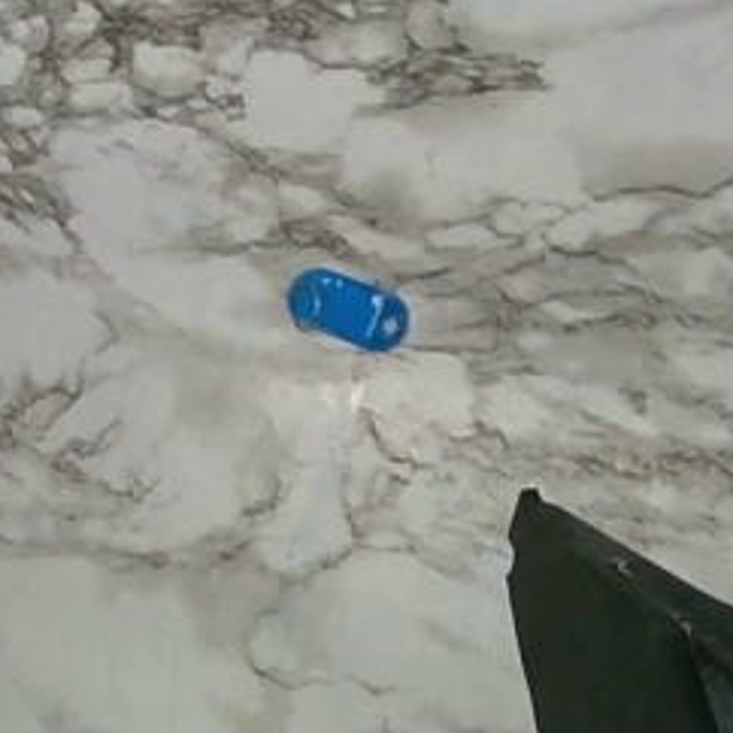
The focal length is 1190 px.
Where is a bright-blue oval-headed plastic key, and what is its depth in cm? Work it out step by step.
Pixel: (331, 301)
Edge pixels: (292, 291), (407, 329)
Apparent span = sqrt((407 - 292)**2 + (329 - 291)**2) = 121 px
Real span ~ 4.5 cm
Depth = focal length * real span / apparent span = 1190 * 4.5 / 121 = 44.3 cm
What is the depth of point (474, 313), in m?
0.416
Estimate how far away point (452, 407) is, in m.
0.412
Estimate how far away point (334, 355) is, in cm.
43.8
